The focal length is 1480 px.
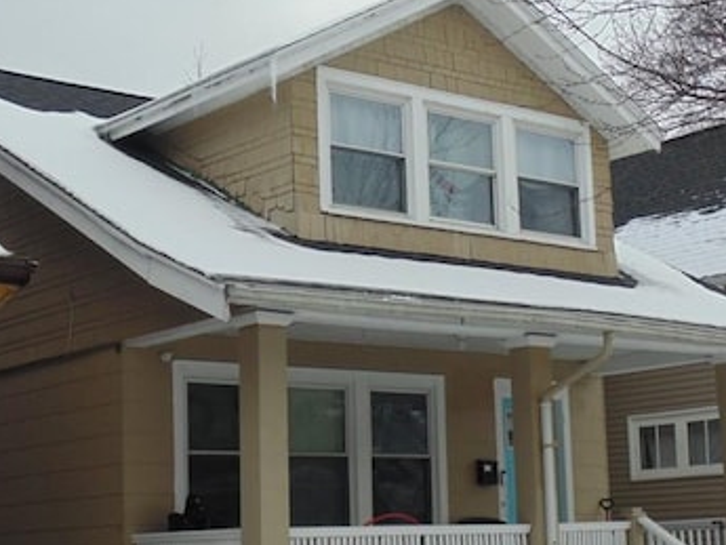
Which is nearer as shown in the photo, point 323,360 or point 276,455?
point 276,455

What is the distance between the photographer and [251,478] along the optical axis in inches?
426

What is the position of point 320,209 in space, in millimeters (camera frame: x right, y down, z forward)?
(-356, -533, 12579)

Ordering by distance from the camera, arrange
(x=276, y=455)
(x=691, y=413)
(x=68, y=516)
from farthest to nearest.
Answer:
(x=691, y=413)
(x=68, y=516)
(x=276, y=455)

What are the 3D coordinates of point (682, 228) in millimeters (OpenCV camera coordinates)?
(4624, -638, 21490)

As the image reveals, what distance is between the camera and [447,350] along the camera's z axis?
14.6 m

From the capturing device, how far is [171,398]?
1249 cm

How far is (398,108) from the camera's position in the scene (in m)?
13.6

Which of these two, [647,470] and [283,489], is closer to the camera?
[283,489]

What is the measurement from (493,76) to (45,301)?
15.5 feet

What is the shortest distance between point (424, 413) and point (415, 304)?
11.9 ft

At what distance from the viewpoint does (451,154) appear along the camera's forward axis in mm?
13889

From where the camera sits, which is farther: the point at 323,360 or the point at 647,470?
the point at 647,470

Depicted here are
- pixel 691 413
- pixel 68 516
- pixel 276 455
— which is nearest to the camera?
pixel 276 455

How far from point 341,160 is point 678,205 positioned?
10.7 m

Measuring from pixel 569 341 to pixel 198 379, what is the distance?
3345mm

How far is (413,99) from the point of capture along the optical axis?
534 inches

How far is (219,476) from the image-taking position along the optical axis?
42.3 feet

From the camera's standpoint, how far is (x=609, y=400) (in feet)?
68.7

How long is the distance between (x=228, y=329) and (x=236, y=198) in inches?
75.1

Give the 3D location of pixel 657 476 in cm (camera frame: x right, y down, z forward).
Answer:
(400, 277, 2005)

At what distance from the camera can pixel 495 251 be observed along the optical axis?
13.8m

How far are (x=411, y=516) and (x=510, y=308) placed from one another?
122 inches
